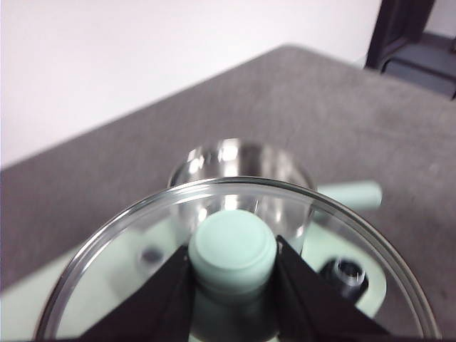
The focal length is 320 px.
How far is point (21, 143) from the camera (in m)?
0.565
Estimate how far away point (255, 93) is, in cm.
75.2
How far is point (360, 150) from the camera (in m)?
0.612
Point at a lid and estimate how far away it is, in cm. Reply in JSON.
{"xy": [80, 302], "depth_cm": 14.5}
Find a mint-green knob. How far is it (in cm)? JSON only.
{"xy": [231, 247], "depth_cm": 10.8}
